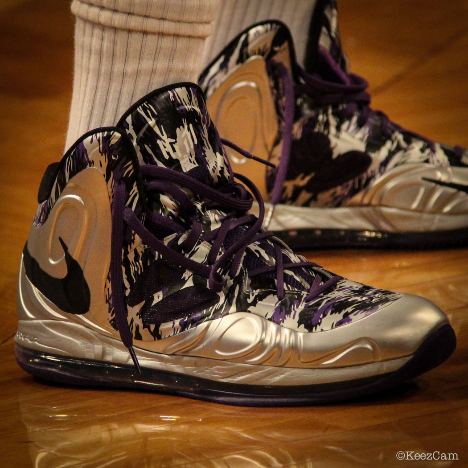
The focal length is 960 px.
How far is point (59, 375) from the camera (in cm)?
71.9
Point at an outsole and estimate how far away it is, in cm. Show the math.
Pixel: (224, 389)
Opposite edges: (25, 370), (450, 353)
Span in the image = √((450 − 25)² + (370 − 353)²) = 425 px
Physical span ≈ 30.6 cm
Distance = focal length × physical span ÷ span in the image = 960 × 30.6 ÷ 425 = 69.1 cm
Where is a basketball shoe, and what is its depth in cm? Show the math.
Pixel: (195, 280)
Opposite edges: (38, 207), (414, 375)
Span in the image = √((414 − 38)² + (375 − 207)²) = 412 px
Physical span ≈ 29.9 cm
Distance = focal length × physical span ÷ span in the image = 960 × 29.9 ÷ 412 = 69.7 cm
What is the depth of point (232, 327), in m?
0.68
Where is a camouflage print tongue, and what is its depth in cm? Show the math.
Pixel: (177, 133)
Opposite edges: (138, 101), (227, 178)
Span in the image = √((227 − 138)² + (178 − 101)²) = 118 px
Physical span ≈ 8.6 cm
Distance = focal length × physical span ÷ span in the image = 960 × 8.6 ÷ 118 = 70.0 cm
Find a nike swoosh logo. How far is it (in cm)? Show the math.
Pixel: (60, 288)
Opposite edges: (22, 252), (88, 306)
Span in the image = √((88 − 22)² + (306 − 252)²) = 85 px
Physical span ≈ 6.4 cm
Distance = focal length × physical span ÷ span in the image = 960 × 6.4 ÷ 85 = 72.3 cm
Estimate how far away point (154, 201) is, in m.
0.69
